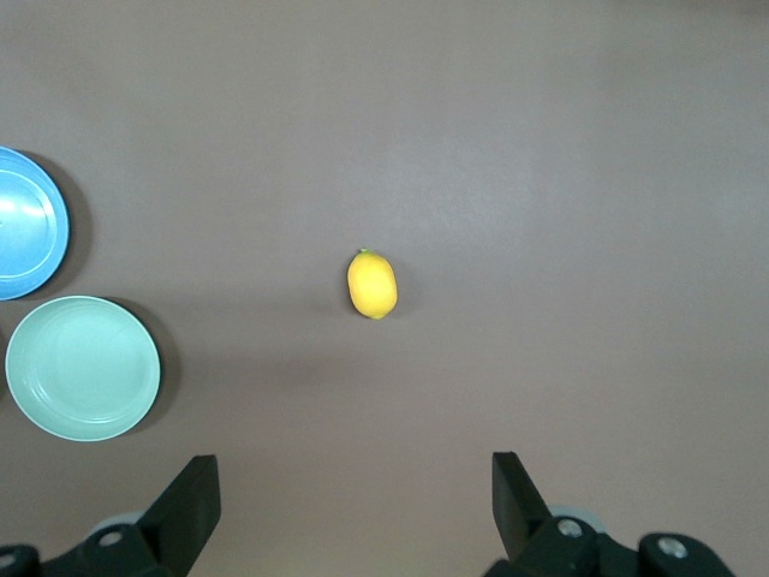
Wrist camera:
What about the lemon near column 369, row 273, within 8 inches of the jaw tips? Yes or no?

no

